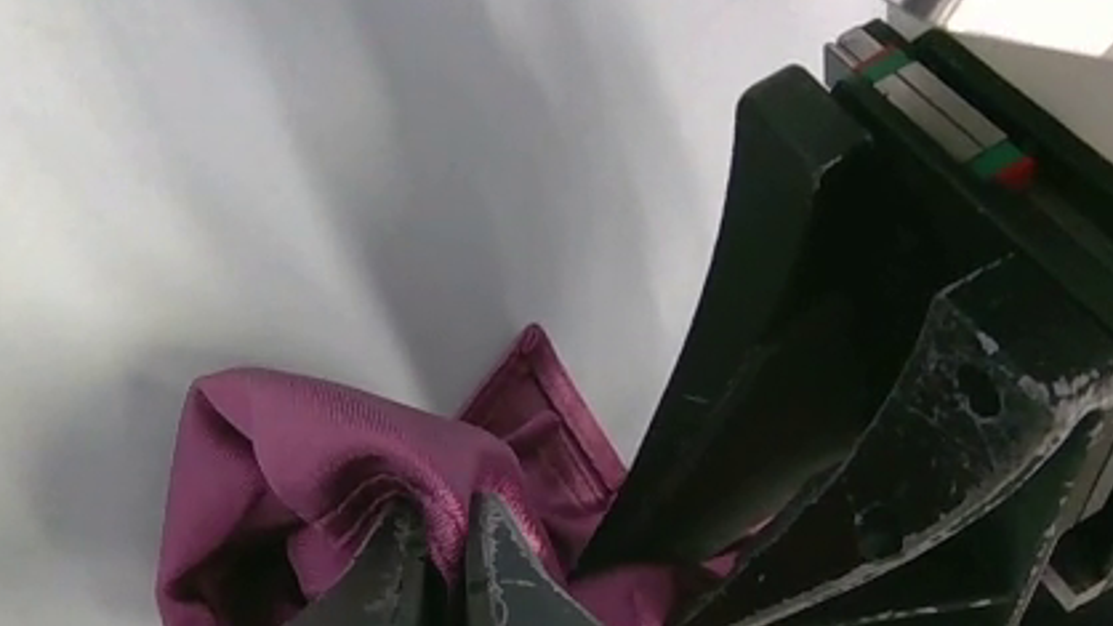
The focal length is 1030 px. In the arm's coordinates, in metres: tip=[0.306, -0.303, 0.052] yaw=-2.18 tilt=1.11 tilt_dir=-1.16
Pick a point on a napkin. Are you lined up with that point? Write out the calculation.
Napkin: pixel (296, 472)
Going straight down, the gripper lands at: (269, 487)
Gap right in the image: about -0.016 m, after correcting for the viewing angle (in raw pixels, the point is right of the landing spot)
Gap up in the image: about 0.005 m
Image right, in the arm's axes = (cos(yaw), sin(yaw)) = (cos(-2.18), sin(-2.18)) = (-0.572, -0.820)
Image up, in the arm's axes = (-sin(yaw), cos(yaw)) = (0.820, -0.572)
Move = gap right * image right + gap up * image up = -0.016 * (-0.572, -0.820) + 0.005 * (0.820, -0.572) = (0.013, 0.010) m
New position = tip + move = (0.306, -0.303) + (0.013, 0.010) = (0.319, -0.293) m
Distance to move = sqrt(0.013^2 + 0.010^2) = 0.016 m
Lined up (within 0.02 m)? 0.016 < 0.02, so yes
